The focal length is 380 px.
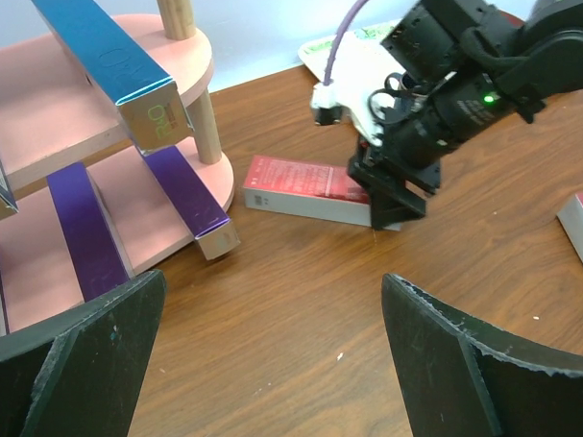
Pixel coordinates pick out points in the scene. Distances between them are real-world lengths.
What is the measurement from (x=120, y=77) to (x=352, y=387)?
1.053 feet

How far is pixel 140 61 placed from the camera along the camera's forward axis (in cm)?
24.8

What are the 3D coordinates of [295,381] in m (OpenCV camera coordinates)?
(0.004, 0.155, 0.354)

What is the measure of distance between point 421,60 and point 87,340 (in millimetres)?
304

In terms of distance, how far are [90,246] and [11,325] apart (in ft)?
0.36

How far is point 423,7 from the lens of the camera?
0.28 meters

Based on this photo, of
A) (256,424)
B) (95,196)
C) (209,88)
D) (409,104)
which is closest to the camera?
(256,424)

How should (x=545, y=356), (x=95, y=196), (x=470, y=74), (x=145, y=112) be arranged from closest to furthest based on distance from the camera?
1. (x=545, y=356)
2. (x=145, y=112)
3. (x=470, y=74)
4. (x=95, y=196)

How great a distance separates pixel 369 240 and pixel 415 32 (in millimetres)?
235

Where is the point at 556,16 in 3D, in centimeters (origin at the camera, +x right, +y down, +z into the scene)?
(16.9, -12.8, 23.5)

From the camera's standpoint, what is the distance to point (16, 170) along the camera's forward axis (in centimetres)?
25.5

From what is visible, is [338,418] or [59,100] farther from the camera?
[338,418]

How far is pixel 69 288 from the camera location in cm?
38.4

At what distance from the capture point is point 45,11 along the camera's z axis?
0.969 feet

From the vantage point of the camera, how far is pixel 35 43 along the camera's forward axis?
1.163 feet

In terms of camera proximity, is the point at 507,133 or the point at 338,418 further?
the point at 507,133

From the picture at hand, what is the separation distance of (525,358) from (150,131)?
0.24 meters

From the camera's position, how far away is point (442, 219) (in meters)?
0.47

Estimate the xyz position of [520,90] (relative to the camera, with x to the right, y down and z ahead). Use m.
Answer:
(0.165, -0.092, 0.267)

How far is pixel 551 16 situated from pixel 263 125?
15.78 inches

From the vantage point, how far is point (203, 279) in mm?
421

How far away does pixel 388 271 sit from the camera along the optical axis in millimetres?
426

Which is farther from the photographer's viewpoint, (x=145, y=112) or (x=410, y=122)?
(x=410, y=122)
